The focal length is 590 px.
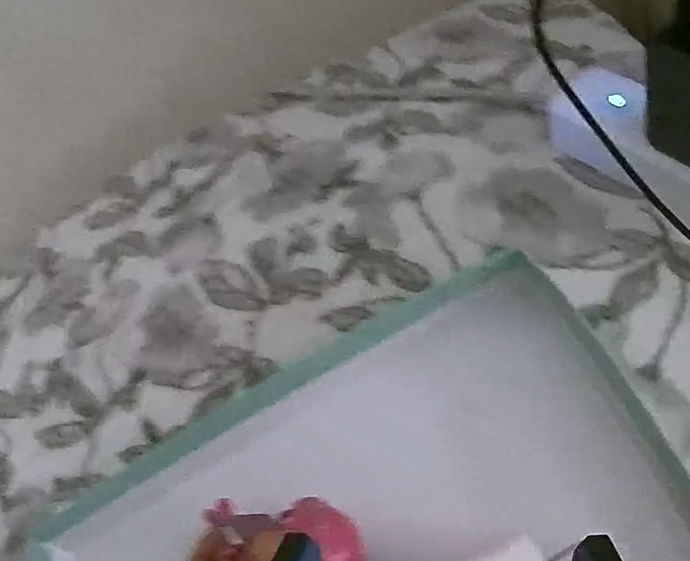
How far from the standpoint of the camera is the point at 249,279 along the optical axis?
0.340 m

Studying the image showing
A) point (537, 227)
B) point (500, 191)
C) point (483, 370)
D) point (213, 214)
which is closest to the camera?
point (483, 370)

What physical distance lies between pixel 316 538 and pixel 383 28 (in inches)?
17.16

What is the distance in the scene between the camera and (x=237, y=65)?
49.0cm

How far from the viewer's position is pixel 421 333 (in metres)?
0.261

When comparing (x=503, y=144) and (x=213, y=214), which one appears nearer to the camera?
(x=503, y=144)

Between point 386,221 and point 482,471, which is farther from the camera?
point 386,221

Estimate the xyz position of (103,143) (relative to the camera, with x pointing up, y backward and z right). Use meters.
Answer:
(0.133, -0.507, -0.225)

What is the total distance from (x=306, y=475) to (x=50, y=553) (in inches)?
6.30

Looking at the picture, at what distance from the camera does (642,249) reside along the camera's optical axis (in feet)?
0.840

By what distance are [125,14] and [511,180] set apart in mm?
349

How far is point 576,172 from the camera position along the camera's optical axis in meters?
0.298

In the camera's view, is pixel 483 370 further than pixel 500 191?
No

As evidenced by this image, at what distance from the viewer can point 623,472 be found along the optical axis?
19.9cm

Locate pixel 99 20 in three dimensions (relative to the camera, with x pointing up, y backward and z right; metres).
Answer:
(0.224, -0.433, -0.211)

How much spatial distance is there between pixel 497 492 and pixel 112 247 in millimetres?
339

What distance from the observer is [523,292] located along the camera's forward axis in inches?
10.01

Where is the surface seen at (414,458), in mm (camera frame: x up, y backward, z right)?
(-74, -237, 28)

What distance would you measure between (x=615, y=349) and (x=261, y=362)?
176 millimetres

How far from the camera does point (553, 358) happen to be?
238mm

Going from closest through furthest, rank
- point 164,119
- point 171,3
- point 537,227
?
point 537,227 → point 171,3 → point 164,119

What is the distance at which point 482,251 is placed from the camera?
290 millimetres

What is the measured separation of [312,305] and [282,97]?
214mm
